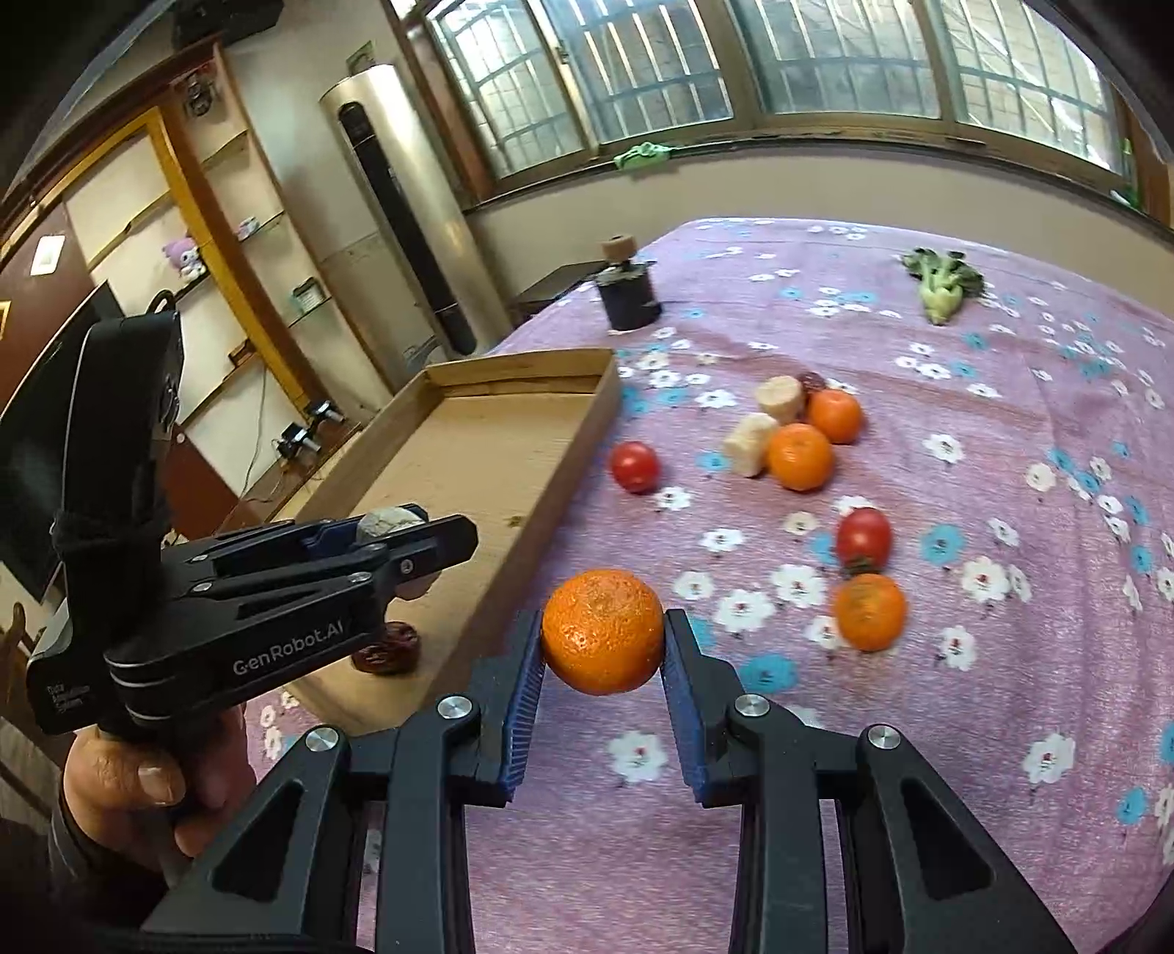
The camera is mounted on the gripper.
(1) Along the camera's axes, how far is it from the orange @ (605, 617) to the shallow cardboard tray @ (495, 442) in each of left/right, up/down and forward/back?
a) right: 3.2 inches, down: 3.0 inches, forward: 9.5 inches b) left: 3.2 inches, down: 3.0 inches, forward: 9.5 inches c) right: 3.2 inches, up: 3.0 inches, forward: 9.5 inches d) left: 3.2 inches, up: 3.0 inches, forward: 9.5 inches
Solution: d)
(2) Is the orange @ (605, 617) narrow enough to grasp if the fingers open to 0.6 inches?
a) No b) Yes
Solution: a)
